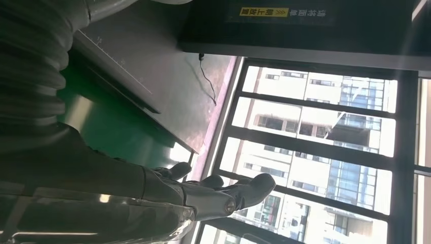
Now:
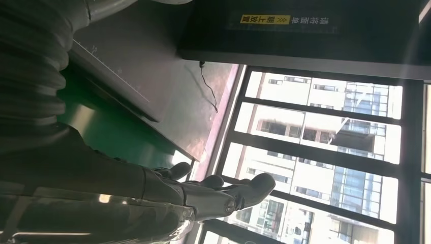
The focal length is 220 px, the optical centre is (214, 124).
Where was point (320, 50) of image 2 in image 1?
[318, 42]
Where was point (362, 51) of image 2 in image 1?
[358, 43]
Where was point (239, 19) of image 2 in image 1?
[238, 12]
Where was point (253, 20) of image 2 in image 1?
[252, 12]
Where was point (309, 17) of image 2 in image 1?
[307, 9]
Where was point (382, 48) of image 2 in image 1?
[378, 39]
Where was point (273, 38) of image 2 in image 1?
[272, 30]
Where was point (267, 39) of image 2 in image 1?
[265, 31]
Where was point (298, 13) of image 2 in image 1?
[297, 7]
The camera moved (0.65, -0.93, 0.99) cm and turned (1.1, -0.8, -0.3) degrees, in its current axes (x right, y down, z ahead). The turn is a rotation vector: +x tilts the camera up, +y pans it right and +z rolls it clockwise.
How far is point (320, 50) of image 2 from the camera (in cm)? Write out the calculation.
Same point in image 1: (318, 42)
Lens distortion: small
Corrected for the turn = (318, 42) rotated by (-1.1, 0.8, 0.3) degrees = (321, 47)
Parallax in y = 47 − 50 = -3 px, too small to triangulate
Depth ≈ 36.7 cm
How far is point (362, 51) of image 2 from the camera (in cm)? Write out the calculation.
Same point in image 1: (358, 43)
Lens distortion: small
Corrected for the turn = (358, 43) rotated by (-1.1, 0.8, 0.3) degrees = (362, 48)
Parallax in y = 48 − 51 = -3 px, too small to triangulate
Depth ≈ 34.6 cm
